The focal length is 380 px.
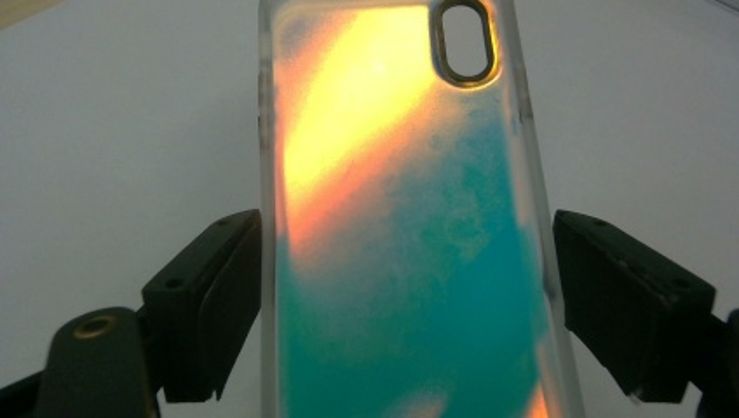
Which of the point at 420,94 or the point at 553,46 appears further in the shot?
the point at 553,46

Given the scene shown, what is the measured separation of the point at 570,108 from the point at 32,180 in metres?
0.276

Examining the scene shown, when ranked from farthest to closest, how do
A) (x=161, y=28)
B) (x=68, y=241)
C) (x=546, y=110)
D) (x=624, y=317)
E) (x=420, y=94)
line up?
(x=161, y=28), (x=546, y=110), (x=68, y=241), (x=420, y=94), (x=624, y=317)

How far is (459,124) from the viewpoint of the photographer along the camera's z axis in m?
0.089

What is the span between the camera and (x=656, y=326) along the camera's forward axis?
6.2cm

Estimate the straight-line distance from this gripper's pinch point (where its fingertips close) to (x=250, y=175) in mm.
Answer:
102

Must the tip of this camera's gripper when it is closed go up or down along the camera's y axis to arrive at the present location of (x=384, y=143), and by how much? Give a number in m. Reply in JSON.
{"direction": "up", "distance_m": 0.023}

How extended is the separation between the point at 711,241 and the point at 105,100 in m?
0.310

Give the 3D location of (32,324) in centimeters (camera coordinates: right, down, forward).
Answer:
(-14.2, 4.9, 15.8)

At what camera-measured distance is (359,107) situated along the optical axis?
9.0 centimetres

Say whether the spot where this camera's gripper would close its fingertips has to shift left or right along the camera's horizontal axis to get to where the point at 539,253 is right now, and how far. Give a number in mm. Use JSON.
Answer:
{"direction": "right", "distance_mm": 28}

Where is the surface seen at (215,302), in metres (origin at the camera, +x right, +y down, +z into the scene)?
(-0.028, 0.017, 0.069)

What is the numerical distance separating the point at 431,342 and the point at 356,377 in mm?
17

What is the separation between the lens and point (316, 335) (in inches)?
3.13

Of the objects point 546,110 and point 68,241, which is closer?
point 68,241

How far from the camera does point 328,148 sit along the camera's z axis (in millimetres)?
88

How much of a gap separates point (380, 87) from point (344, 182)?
2.5cm

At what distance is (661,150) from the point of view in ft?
0.620

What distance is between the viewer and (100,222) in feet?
0.578

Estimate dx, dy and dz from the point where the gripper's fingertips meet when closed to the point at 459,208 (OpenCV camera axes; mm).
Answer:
(10, -8, -28)

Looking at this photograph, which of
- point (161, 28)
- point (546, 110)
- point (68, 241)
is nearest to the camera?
point (68, 241)

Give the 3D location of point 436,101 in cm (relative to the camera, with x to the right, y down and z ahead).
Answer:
(1.6, -2.6, 9.0)

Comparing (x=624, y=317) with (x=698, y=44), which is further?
(x=698, y=44)

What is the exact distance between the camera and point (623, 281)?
68 mm

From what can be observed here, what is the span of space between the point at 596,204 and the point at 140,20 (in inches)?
10.86

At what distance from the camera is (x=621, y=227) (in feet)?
0.569

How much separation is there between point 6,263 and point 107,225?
44 mm
